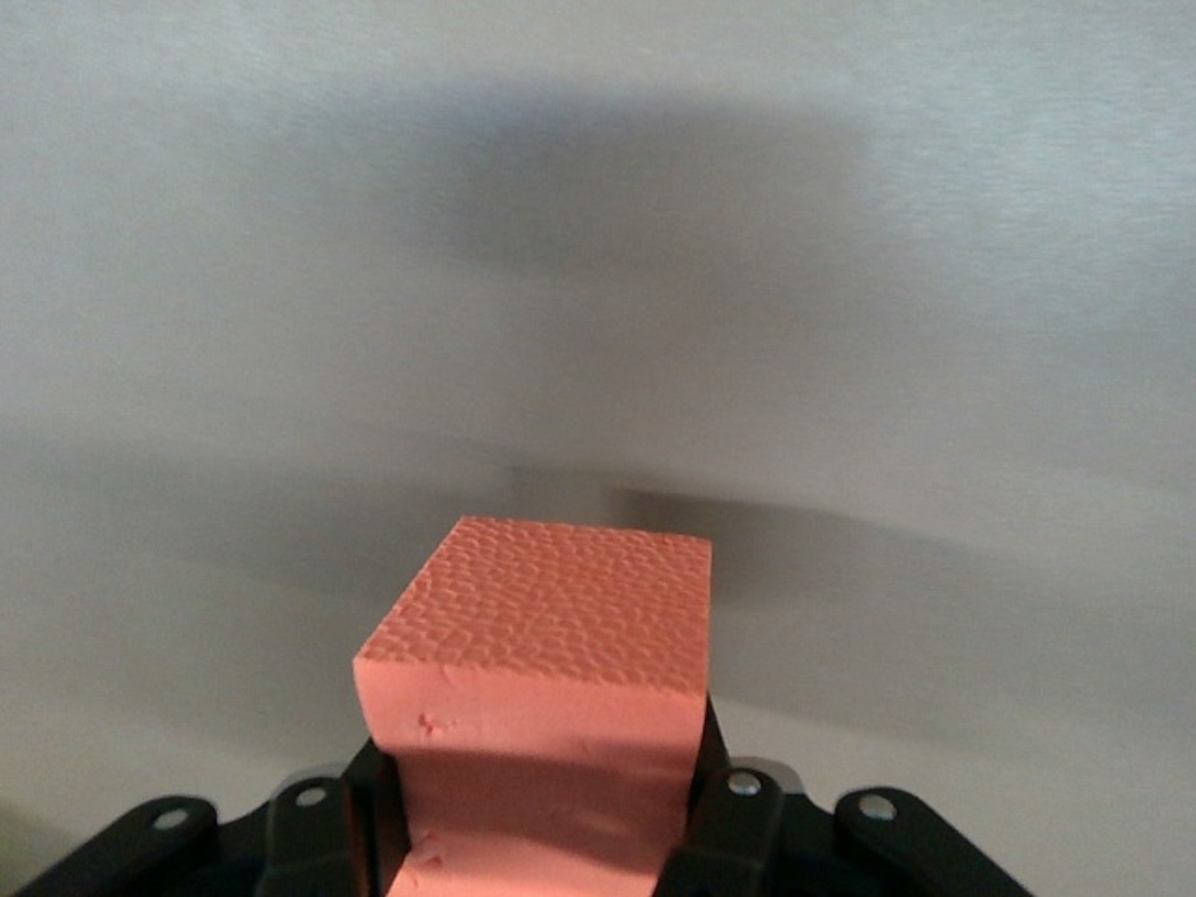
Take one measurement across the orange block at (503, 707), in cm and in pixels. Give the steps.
Actual span ≈ 5.6 cm
Opposite edges: (362, 705), (704, 712)
Span in the image = sqrt((704 - 362)^2 + (712 - 705)^2) = 342 px
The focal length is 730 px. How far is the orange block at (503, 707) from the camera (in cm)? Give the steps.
Depth = focal length * actual span / span in the image = 730 * 5.6 / 342 = 12.0 cm
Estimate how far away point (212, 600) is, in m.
0.26
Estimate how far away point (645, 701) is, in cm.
11.2
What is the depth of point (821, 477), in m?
0.19
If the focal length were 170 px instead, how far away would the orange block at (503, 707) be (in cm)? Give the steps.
Depth = focal length * actual span / span in the image = 170 * 5.6 / 342 = 2.8 cm
